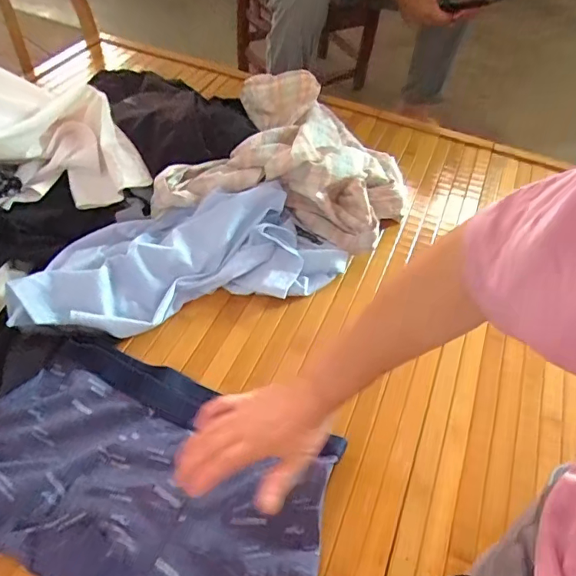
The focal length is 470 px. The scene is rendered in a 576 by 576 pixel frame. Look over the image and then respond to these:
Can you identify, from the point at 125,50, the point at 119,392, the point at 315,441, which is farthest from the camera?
the point at 125,50

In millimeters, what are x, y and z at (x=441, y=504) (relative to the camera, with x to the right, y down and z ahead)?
(165, 232, 509)

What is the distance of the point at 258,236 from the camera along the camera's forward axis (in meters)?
0.65

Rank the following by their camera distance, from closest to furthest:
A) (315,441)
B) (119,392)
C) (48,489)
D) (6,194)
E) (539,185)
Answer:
(539,185) → (315,441) → (48,489) → (119,392) → (6,194)

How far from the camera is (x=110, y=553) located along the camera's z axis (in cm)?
44.6

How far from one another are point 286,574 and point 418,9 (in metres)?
1.01

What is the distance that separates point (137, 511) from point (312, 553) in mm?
175

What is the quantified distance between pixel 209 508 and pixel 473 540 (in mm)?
273

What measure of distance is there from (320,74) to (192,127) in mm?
1132

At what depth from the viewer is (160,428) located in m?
0.53

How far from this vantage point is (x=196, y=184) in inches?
26.34

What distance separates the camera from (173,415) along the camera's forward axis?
1.761 ft

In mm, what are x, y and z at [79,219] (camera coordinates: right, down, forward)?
(-291, -96, 665)

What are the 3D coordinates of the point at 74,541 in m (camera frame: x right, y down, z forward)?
(-0.198, 0.234, 0.448)

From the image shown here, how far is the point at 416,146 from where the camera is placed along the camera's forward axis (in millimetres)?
923

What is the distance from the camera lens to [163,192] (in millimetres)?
649

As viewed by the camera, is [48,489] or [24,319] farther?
[24,319]

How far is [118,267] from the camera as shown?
0.61 meters

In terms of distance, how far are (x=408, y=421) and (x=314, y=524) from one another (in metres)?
0.15

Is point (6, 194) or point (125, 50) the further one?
point (125, 50)

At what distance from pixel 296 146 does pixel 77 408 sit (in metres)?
0.43

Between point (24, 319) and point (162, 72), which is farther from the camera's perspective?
point (162, 72)

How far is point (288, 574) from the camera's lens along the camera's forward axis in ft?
1.44
